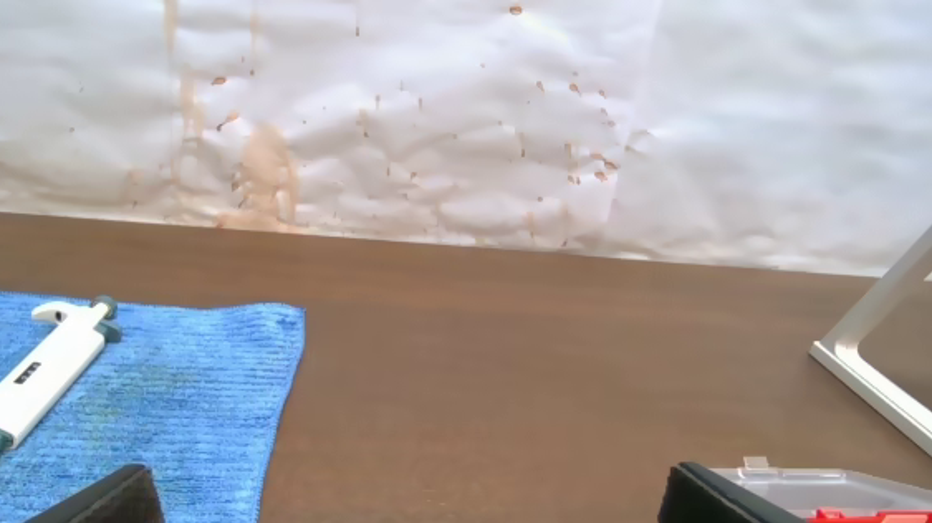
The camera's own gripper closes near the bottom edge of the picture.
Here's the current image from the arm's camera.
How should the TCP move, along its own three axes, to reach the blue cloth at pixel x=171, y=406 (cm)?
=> left: 16 centimetres; down: 14 centimetres; forward: 19 centimetres
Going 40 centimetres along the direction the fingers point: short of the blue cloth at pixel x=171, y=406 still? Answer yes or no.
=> no
